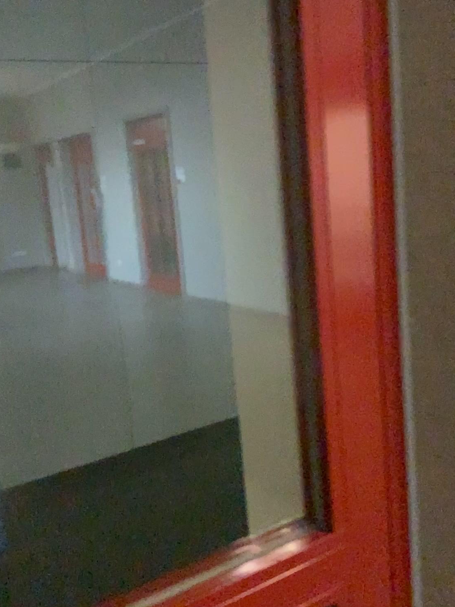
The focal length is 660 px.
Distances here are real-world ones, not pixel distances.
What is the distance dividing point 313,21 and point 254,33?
0.63 m

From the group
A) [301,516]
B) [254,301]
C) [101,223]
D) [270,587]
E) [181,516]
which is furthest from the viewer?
[101,223]

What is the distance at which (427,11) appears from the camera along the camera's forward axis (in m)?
0.74

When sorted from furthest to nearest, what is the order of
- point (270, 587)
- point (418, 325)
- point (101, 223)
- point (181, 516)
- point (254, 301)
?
point (101, 223)
point (181, 516)
point (254, 301)
point (418, 325)
point (270, 587)

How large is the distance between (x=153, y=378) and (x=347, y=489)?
9.65 feet

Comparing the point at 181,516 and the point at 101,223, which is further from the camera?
the point at 101,223

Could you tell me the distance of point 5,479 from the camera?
3236mm

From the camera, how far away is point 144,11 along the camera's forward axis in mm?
3399

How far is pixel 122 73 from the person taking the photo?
338 centimetres

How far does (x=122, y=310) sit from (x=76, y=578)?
1395 mm

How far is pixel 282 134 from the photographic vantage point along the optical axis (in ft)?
2.49

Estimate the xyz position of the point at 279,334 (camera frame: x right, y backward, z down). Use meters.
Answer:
(0.10, -1.32, 0.06)

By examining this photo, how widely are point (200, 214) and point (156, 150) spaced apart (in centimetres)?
44

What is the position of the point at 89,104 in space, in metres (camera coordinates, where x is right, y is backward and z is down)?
(-0.70, -3.30, -1.01)

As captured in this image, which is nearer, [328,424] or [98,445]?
[328,424]

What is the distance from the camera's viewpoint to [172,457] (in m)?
3.66

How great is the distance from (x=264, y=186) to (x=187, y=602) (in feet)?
2.66

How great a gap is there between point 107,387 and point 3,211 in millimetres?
1074

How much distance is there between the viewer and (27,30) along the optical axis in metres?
3.09

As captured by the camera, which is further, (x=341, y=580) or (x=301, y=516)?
(x=301, y=516)

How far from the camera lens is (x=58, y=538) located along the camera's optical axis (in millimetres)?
2899

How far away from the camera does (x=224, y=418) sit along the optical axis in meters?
3.96

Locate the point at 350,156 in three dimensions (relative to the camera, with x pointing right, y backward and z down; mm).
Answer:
(140, -741, -167)
